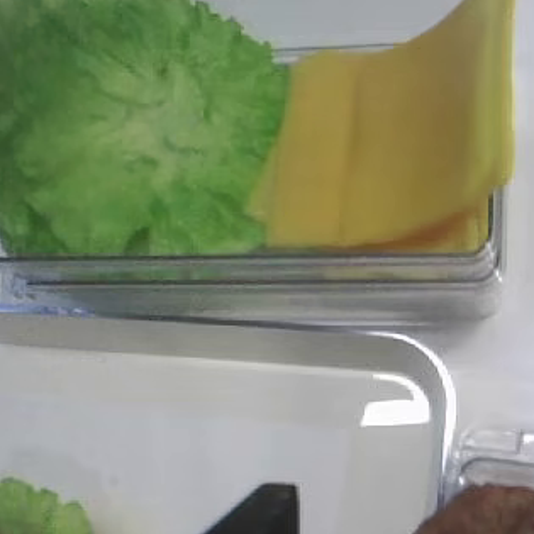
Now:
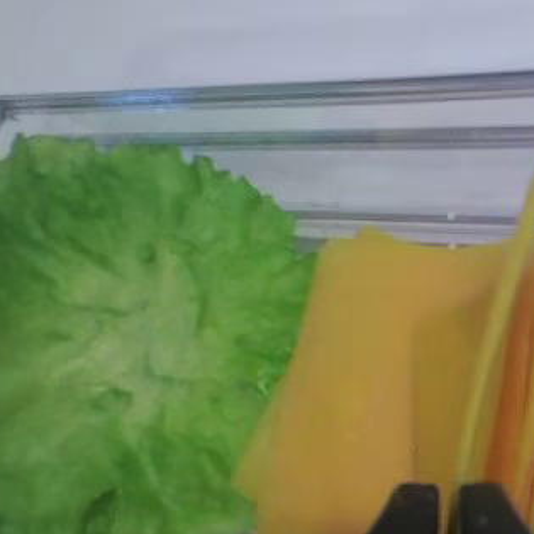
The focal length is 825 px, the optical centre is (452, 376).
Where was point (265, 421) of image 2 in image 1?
[265, 169]
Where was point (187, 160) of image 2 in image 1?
[191, 3]
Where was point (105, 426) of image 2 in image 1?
[139, 182]
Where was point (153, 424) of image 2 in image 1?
[176, 180]
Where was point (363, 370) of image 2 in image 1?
[338, 127]
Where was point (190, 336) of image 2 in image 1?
[200, 121]
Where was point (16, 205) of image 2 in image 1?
[69, 20]
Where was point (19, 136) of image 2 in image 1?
out of view
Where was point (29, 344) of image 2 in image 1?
[80, 119]
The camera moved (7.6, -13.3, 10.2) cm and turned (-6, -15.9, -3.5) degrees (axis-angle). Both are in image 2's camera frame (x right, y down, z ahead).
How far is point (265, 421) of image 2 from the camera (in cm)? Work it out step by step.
Match in image 1: (265, 169)
Lens distortion: small
With the camera's turn undone = (265, 169) rotated by (6, 15.9, 3.5) degrees = (511, 75)
Shift in y = 75 - 421 = -346 px
Pixels from centre = 75 - 376 = -301 px
Depth = (focal length * move down - pixels from centre * move ahead) / shift = (825 * (-13.3) - (-301) * 10.2) / (-346) = (-10972.5 - (-3070.2)) / (-346) = -7902.3 / (-346) = 22.8 cm
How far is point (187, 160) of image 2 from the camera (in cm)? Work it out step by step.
Match in image 1: (191, 3)
Lens distortion: small
With the camera's turn undone = (191, 3) rotated by (6, 15.9, 3.5) degrees = (447, -96)
Shift in x = 447 - 187 = 260 px
Pixels from centre = 447 - 452 = -5 px
Depth = (focal length * move right - pixels from centre * move ahead) / shift = (825 * 7.6 - (-5) * 10.2) / 260 = (6270 - (-51)) / 260 = 6321 / 260 = 24.3 cm
